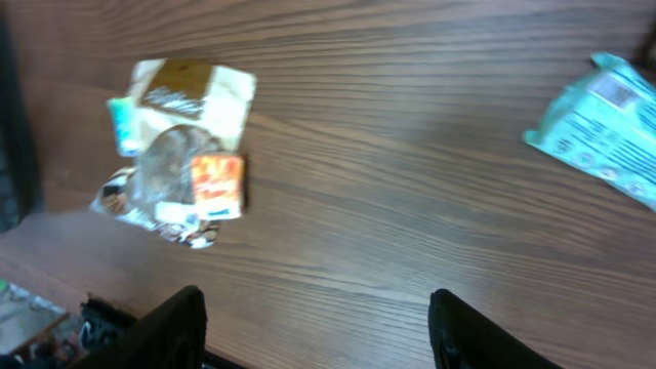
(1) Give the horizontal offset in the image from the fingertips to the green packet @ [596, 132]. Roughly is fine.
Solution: Right: 20 centimetres.
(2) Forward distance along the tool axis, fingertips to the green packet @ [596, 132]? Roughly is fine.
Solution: 16 centimetres.
